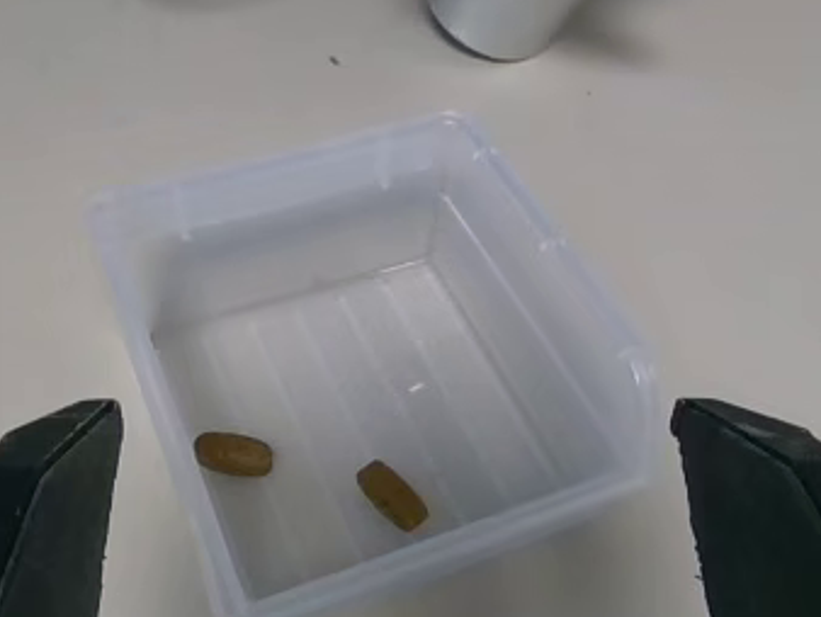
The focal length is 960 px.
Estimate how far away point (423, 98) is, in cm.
35.1
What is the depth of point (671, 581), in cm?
23.0
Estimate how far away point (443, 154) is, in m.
0.278
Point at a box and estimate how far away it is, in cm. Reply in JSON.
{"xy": [360, 299], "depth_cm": 28.4}
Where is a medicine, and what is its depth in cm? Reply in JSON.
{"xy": [380, 482], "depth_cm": 23.5}
